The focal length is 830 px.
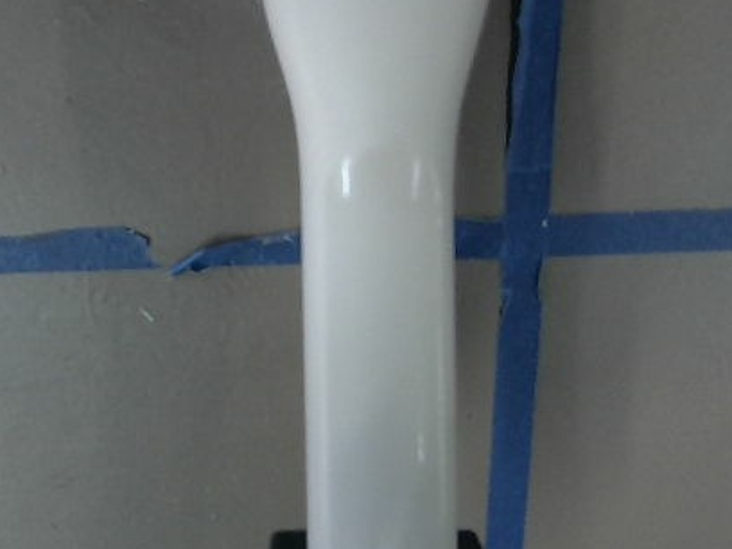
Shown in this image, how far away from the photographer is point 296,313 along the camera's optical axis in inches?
7.46

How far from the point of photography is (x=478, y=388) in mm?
199

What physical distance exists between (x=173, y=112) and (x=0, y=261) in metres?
0.052

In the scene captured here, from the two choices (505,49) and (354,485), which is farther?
(505,49)

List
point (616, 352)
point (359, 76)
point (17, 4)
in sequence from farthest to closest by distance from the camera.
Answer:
point (616, 352)
point (17, 4)
point (359, 76)

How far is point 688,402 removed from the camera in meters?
0.204

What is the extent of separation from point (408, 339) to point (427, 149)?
2.8 centimetres

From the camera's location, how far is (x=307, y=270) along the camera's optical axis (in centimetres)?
12.7

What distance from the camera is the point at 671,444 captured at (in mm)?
208

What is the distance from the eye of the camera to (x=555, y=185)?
0.182 metres

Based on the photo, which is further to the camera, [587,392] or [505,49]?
[587,392]

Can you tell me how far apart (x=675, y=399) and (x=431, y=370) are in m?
0.104

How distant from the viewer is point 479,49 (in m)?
0.170

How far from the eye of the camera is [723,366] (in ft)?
0.660

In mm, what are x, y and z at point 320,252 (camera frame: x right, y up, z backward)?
(-7, 3, -124)

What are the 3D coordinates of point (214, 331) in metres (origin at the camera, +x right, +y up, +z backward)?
(-0.035, -0.013, -0.190)

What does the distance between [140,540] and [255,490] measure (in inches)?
1.31

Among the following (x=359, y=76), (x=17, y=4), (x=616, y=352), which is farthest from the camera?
(x=616, y=352)

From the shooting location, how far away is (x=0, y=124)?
17.0 cm

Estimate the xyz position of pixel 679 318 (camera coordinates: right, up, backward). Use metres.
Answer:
(0.072, -0.010, -0.196)

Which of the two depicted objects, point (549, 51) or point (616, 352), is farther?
point (616, 352)

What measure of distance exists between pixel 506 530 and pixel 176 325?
9.9 cm

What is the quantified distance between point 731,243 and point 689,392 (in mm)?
38
